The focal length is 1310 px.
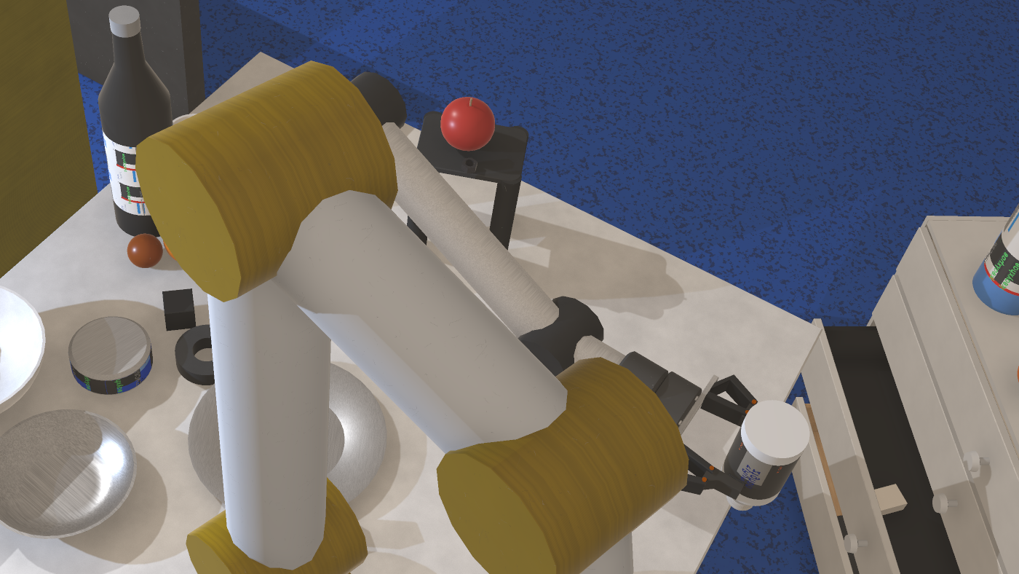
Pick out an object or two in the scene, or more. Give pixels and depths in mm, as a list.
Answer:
- ball [145,250]: 1484 mm
- bowl [63,473]: 1328 mm

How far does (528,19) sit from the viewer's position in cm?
291.4

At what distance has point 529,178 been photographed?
259.7cm

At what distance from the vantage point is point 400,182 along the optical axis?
1.299 meters

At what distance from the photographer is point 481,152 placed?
149.6 centimetres

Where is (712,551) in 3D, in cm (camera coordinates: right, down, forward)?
(32.7, 42.6, 211.3)

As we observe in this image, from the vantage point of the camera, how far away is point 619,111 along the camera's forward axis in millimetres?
2759

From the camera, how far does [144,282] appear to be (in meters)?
1.500

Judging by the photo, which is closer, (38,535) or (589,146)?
(38,535)

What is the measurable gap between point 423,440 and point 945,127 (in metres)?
1.858

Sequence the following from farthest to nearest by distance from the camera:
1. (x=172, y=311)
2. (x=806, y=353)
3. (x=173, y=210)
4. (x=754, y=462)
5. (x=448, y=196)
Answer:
1. (x=806, y=353)
2. (x=172, y=311)
3. (x=448, y=196)
4. (x=754, y=462)
5. (x=173, y=210)

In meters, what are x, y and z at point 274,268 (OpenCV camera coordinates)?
(-0.141, -0.011, 0.786)

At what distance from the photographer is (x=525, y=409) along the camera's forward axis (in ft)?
2.605

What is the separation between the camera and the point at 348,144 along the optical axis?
0.786 metres

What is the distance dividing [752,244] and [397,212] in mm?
1124

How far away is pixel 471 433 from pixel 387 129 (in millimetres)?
569

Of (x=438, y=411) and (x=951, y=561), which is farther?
(x=951, y=561)

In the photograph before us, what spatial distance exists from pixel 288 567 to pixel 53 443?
36.7cm
